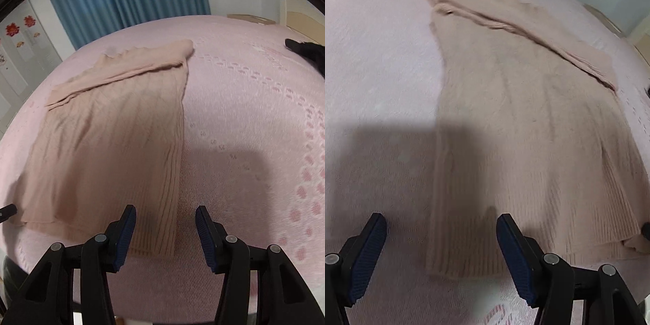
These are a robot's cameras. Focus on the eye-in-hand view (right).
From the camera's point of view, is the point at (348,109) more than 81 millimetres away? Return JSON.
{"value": true}
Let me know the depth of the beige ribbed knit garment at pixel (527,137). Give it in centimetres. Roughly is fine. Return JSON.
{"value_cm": 18}
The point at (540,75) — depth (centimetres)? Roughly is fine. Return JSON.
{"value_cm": 24}
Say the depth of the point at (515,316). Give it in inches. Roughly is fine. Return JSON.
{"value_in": 5}
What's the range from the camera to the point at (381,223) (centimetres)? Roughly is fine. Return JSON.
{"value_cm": 10}
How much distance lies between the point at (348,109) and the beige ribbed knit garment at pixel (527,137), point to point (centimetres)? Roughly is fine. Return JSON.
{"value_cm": 15}
